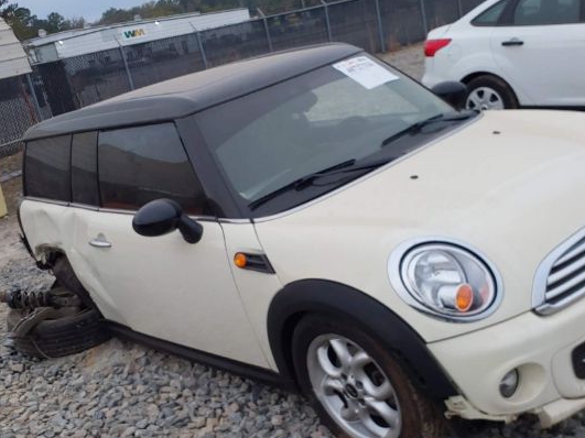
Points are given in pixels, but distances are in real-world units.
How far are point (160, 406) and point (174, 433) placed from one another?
32 centimetres

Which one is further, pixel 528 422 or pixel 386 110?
pixel 386 110

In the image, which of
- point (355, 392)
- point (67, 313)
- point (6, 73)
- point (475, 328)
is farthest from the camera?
point (6, 73)

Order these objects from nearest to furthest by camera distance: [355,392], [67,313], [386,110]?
1. [355,392]
2. [386,110]
3. [67,313]

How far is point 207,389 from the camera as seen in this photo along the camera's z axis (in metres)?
4.28

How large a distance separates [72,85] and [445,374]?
16.6m

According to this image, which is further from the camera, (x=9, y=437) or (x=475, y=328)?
(x=9, y=437)

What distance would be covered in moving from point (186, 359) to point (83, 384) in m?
1.01

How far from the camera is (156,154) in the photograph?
3.84 m

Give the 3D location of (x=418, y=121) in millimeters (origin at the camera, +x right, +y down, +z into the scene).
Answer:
(655, -506, 3985)

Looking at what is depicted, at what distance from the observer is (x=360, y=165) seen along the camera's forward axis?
354cm

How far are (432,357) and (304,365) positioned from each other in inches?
28.5

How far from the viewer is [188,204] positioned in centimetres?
361

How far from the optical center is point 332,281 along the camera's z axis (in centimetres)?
290

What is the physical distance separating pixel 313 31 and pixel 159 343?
18638mm

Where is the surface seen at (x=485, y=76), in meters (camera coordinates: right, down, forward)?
(1.99, -1.47, 7.88)

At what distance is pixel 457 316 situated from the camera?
265 centimetres

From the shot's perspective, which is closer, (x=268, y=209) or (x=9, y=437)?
(x=268, y=209)

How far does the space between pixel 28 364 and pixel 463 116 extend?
11.0 ft

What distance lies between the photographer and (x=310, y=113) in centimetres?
386

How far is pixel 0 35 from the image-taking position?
16948 mm

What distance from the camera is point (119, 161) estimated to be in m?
4.13

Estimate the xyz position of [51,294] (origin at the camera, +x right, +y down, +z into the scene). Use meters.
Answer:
(-1.69, 0.53, 5.39)
